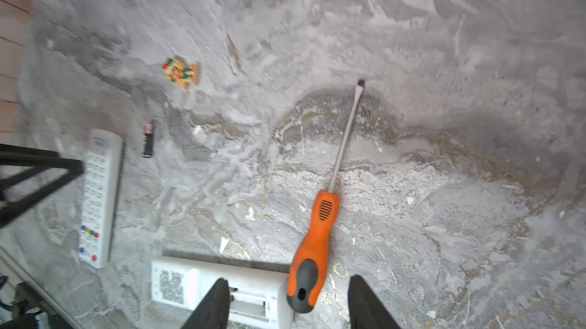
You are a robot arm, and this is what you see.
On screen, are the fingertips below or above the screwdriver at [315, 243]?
below
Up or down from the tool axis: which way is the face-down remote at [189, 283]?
down
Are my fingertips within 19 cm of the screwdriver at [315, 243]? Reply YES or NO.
YES
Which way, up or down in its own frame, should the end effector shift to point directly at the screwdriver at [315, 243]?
down
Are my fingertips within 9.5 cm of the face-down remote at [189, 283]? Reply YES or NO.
NO
